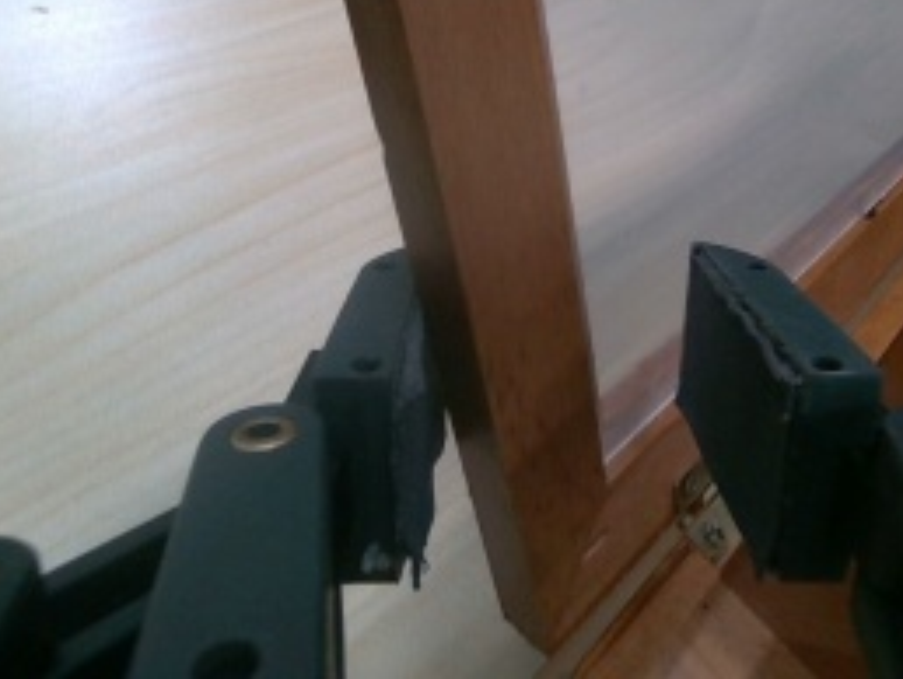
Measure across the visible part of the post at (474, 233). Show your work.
Actual size ≈ 1.8 cm
Edges: (412, 248), (572, 211)
Apparent size = √((572 - 412)² + (248 - 211)²) = 164 px
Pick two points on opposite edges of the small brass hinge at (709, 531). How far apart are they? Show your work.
Actual size ≈ 1.1 cm
Edges: (683, 481), (724, 558)
Apparent size = √((724 - 683)² + (558 - 481)²) = 87 px
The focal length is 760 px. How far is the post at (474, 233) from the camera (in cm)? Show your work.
Depth = focal length × actual size / apparent size = 760 × 1.8 / 164 = 8.3 cm
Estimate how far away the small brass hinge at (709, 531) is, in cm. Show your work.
Depth = focal length × actual size / apparent size = 760 × 1.1 / 87 = 9.6 cm
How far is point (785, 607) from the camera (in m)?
0.161
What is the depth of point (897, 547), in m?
0.064
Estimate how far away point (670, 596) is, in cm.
9.6
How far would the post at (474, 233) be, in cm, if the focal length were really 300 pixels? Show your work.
Depth = focal length × actual size / apparent size = 300 × 1.8 / 164 = 3.3 cm
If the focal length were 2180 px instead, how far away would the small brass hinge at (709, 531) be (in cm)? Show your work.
Depth = focal length × actual size / apparent size = 2180 × 1.1 / 87 = 27.6 cm
